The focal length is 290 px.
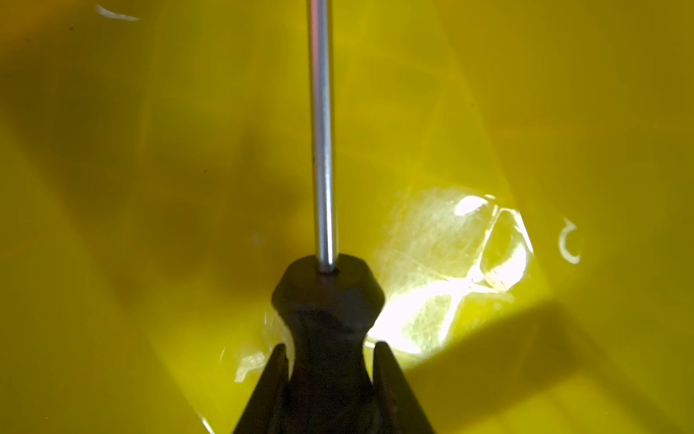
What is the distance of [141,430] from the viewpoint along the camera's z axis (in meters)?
0.100

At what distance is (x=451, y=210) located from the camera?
10.5 centimetres

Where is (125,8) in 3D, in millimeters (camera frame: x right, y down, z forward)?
(-70, -61, 83)

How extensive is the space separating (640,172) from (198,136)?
118mm

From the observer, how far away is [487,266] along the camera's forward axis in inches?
4.42

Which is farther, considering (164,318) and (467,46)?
(164,318)

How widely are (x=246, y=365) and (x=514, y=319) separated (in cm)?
10.8

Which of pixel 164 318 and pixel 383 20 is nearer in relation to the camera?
pixel 383 20

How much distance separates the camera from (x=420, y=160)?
0.326ft

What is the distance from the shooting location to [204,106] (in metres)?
0.091

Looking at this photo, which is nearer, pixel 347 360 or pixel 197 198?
pixel 347 360

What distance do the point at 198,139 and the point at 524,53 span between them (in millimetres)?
97

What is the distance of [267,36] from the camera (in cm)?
8.7

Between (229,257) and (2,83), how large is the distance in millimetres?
86

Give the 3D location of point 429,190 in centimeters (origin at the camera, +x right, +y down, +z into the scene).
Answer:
(2.9, -0.9, 10.3)

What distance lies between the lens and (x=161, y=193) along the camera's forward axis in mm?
97

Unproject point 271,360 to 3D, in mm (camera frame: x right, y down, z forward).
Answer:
(-19, 33, 72)

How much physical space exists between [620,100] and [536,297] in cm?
7.9

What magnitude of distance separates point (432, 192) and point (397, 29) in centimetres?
5.2

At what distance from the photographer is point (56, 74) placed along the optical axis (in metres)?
0.086

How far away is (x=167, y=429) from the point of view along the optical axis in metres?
0.109
